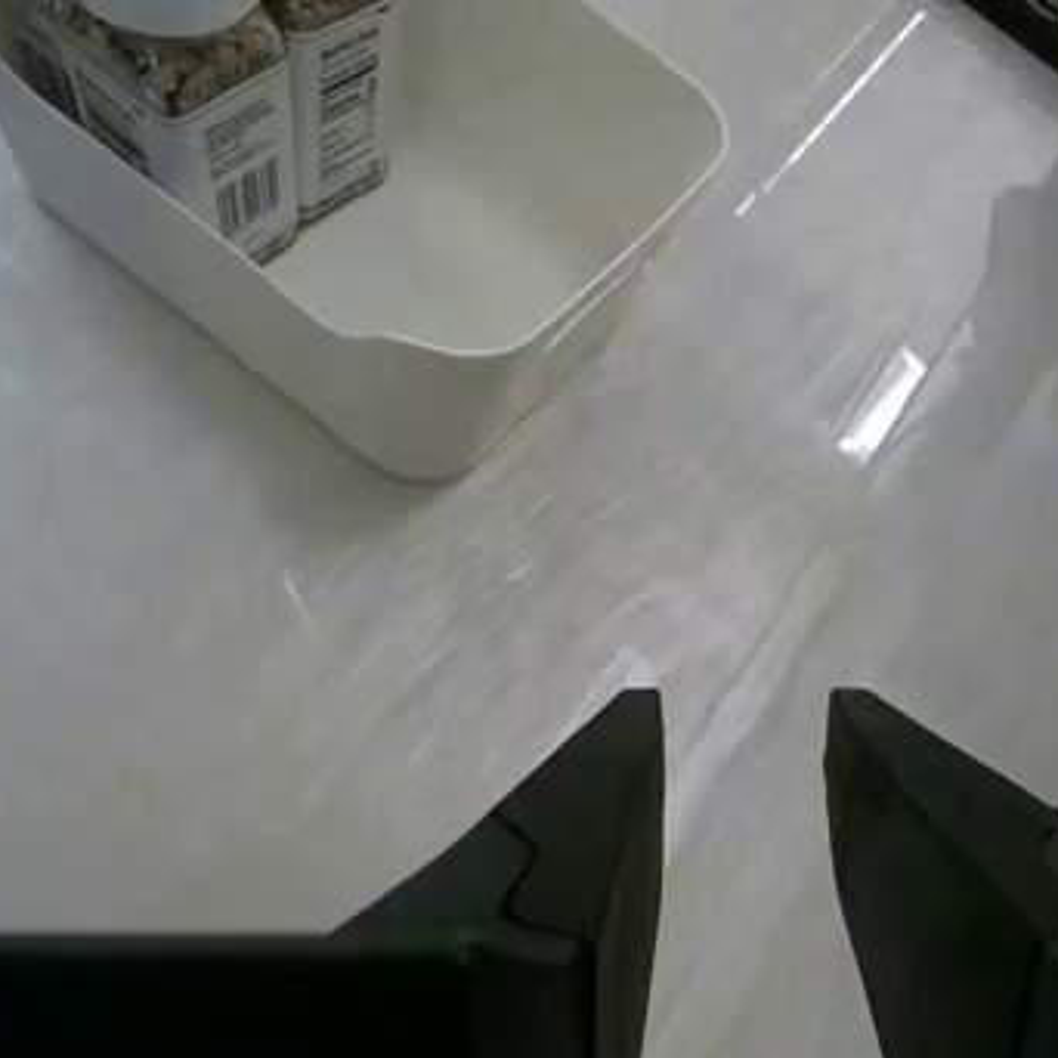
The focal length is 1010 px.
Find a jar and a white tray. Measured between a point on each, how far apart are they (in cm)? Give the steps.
Jar: pixel (177, 63), depth ≈ 23.7 cm
White tray: pixel (589, 122), depth ≈ 32.4 cm
Gap in the image plane ≈ 9.5 cm
Depth gap = 32.4 - 23.7 = 8.7 cm
Total distance = √(gap in the image plane² + depth gap²) = √(9.5² + 8.7²) = 12.9 cm
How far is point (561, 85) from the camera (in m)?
0.321
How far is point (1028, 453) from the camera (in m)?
0.392
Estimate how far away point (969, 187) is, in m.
0.449
